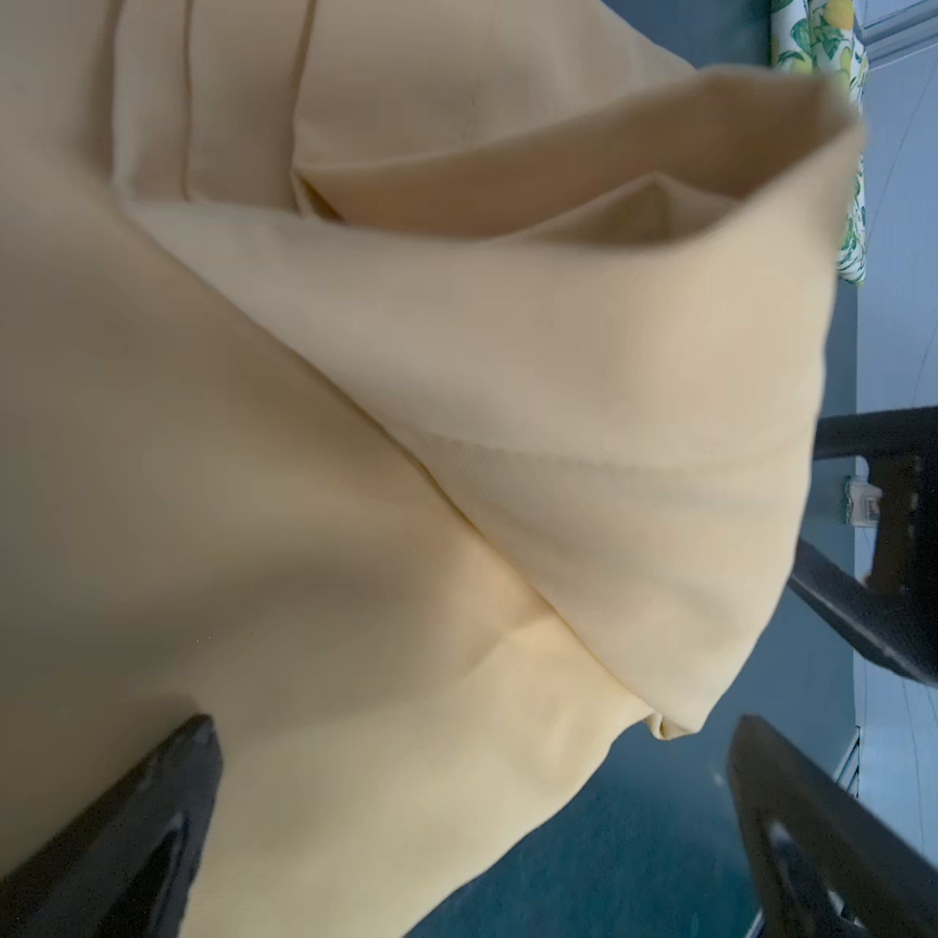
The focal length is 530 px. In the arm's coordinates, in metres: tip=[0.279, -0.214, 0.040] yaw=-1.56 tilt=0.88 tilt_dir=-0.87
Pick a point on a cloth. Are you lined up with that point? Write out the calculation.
Cloth: pixel (309, 427)
Going straight down, the gripper lands at: (366, 702)
Offset right in the picture ~ -0.015 m
Offset up in the picture ~ 0.056 m
Picture right, in the arm's axes = (cos(yaw), sin(yaw)) = (cos(-1.56), sin(-1.56)) = (0.011, -1.000)
Picture up, in the arm's axes = (-sin(yaw), cos(yaw)) = (1.000, 0.011)
Move = offset right * picture right + offset up * picture up = -0.015 * (0.011, -1.000) + 0.056 * (1.000, 0.011) = (0.056, 0.016) m
New position = tip + move = (0.279, -0.214) + (0.056, 0.016) = (0.335, -0.198) m
Length of the move = sqrt(0.056**2 + 0.016**2) = 0.058 m
Lined up (within 0.02 m)? 0.058 >= 0.02, so no
